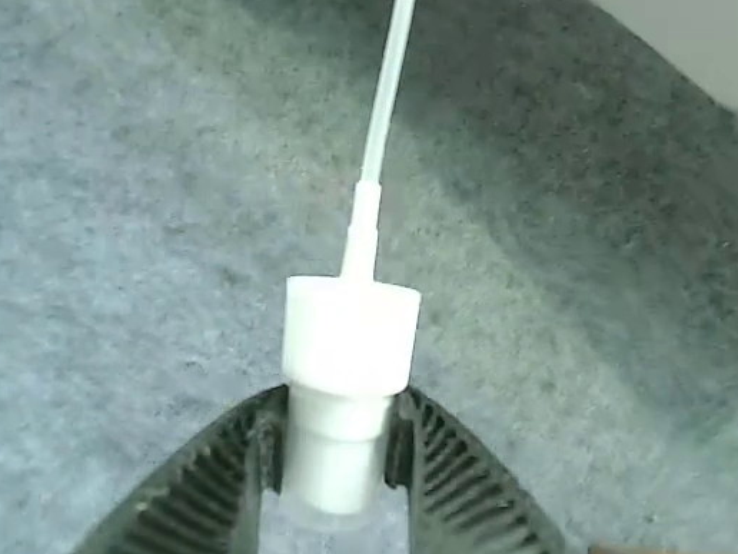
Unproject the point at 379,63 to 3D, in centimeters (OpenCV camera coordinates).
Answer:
(0.5, -10.1, 30.8)

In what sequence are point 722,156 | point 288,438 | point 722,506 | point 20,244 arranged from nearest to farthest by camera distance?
point 288,438 < point 20,244 < point 722,506 < point 722,156

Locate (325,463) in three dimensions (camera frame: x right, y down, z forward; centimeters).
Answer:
(-0.8, 3.3, 11.6)

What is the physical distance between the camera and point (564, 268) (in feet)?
0.989

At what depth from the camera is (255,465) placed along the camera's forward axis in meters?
0.106

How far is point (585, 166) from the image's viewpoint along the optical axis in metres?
0.315

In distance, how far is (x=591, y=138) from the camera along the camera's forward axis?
0.319 metres

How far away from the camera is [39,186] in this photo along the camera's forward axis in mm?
268

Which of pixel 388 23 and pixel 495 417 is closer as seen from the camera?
pixel 495 417

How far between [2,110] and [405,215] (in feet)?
0.575

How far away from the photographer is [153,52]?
28.9cm

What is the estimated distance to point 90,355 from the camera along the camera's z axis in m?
0.257

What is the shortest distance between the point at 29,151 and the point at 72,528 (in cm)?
15.2

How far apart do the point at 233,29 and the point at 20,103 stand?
9.7 centimetres

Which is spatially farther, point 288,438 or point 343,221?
point 343,221

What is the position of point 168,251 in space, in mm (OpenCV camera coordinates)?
(-84, -11, 271)

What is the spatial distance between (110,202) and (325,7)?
0.135m

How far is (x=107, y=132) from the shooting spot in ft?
0.911

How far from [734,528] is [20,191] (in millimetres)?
342

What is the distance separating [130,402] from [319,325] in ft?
0.565

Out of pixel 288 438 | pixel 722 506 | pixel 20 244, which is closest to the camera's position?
pixel 288 438

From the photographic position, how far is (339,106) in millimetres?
299

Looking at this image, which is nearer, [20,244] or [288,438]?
[288,438]
